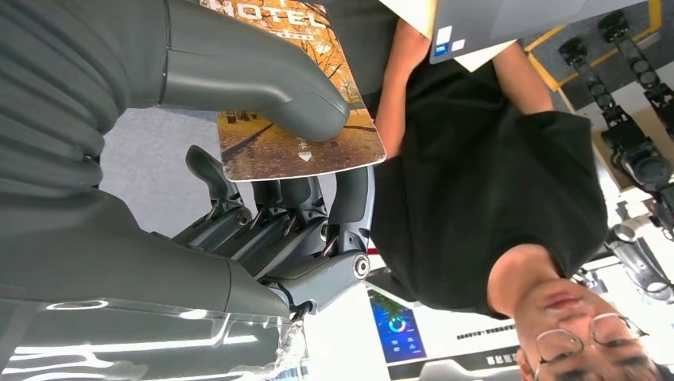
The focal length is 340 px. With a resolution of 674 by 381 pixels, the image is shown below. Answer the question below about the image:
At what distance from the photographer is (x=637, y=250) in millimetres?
1669

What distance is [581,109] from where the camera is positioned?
237.8cm

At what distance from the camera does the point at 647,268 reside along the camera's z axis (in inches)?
64.77

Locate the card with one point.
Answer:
(274, 156)

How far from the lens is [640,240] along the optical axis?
5.607ft

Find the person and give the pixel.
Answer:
[477, 159]
